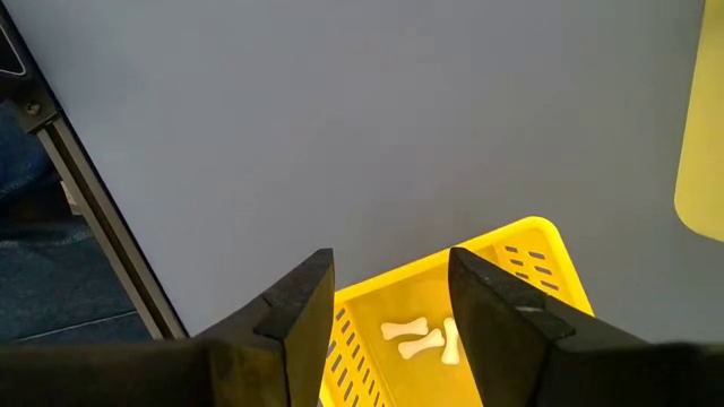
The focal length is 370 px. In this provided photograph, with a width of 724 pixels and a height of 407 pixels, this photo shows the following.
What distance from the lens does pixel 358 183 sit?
0.20 meters

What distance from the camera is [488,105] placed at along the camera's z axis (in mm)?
194

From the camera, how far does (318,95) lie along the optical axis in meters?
0.20

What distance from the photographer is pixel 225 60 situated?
8.16 inches

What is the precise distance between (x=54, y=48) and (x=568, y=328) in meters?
0.29

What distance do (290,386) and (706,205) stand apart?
0.22 metres

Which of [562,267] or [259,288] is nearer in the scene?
[562,267]

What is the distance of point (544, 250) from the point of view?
0.484 feet

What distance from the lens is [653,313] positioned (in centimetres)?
19.2

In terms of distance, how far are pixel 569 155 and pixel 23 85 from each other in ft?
1.00

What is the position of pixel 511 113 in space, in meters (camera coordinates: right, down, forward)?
(0.079, -0.047, 0.192)

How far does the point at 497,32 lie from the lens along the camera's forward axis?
0.19 metres

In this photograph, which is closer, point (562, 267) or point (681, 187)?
point (562, 267)

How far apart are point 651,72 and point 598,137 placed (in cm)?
4.0

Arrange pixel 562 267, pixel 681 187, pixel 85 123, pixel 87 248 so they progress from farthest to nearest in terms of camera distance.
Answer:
1. pixel 87 248
2. pixel 85 123
3. pixel 681 187
4. pixel 562 267

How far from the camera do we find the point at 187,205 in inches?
8.52

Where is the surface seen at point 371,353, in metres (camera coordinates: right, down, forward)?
(0.006, 0.085, 0.209)

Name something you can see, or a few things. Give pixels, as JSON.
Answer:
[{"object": "yellow basket", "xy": [453, 329]}]
